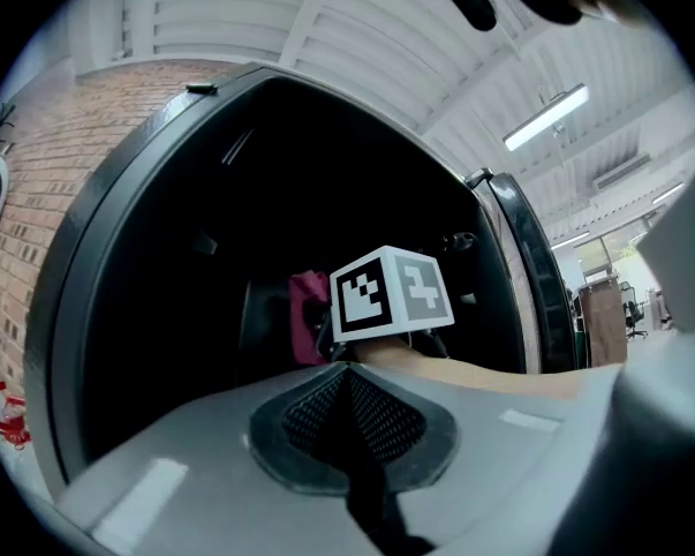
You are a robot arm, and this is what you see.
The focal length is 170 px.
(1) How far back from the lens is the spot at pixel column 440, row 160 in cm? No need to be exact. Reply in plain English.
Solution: About 19cm.
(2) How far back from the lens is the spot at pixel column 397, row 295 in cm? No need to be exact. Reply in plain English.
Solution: About 11cm.
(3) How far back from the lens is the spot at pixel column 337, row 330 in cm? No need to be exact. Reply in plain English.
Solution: About 15cm.
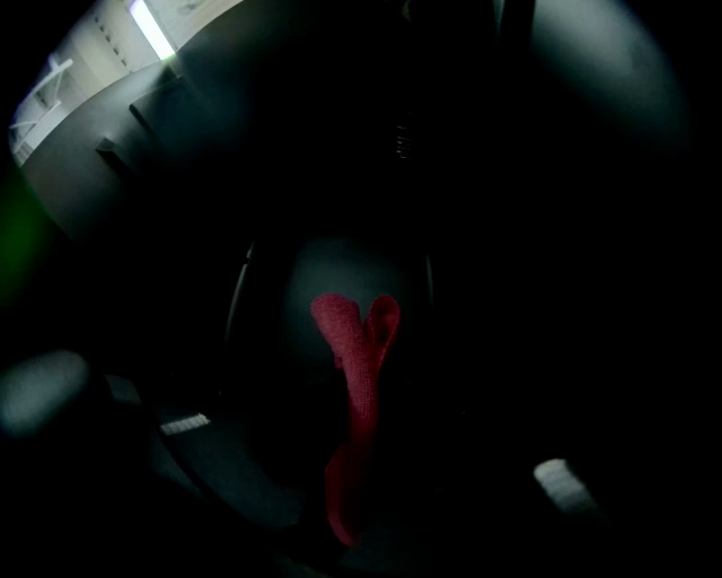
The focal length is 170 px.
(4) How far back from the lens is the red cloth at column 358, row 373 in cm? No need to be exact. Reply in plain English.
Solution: About 9cm.
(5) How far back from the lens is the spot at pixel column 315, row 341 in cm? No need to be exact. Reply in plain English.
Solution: About 20cm.
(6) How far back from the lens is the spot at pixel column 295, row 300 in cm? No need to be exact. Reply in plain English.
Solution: About 22cm.
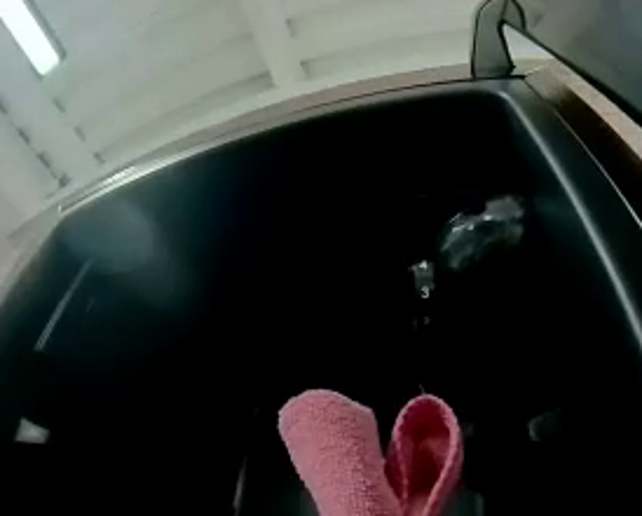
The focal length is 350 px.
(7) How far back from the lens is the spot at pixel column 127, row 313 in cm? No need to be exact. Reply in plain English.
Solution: About 30cm.
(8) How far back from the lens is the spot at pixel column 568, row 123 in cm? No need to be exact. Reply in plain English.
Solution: About 12cm.
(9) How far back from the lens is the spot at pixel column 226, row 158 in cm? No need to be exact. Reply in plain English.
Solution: About 22cm.
